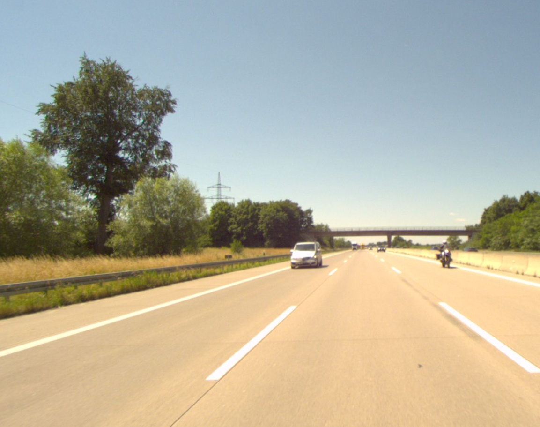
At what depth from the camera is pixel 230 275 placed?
25.8 metres

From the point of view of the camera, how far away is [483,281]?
15349 mm

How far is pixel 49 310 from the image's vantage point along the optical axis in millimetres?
13219

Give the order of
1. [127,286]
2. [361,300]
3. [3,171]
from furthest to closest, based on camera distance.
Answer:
[3,171], [127,286], [361,300]

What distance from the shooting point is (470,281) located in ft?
51.1

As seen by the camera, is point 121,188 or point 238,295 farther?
point 121,188

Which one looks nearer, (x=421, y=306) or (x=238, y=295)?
(x=421, y=306)

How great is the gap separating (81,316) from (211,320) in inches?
160

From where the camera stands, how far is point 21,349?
8429 millimetres

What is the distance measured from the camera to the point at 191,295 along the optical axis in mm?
16168

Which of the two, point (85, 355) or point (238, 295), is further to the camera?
point (238, 295)

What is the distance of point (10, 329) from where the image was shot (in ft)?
35.2

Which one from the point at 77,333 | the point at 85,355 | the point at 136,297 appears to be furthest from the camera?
the point at 136,297

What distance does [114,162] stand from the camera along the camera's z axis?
50.9 m

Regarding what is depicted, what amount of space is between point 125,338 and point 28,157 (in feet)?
81.3

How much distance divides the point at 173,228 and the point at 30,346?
31606mm

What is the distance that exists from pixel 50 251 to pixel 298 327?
99.5 feet

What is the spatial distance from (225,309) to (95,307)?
4390 millimetres

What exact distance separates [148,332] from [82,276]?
32.5ft

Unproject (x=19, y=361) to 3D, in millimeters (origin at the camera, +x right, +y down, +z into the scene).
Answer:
(-3738, 2351, 7469)

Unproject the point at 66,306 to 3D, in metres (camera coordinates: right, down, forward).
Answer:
(-5.69, 2.81, 13.90)

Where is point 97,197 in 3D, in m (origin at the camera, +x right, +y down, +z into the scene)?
(-18.24, -1.45, 53.48)

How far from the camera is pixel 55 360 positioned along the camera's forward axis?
7.40 m
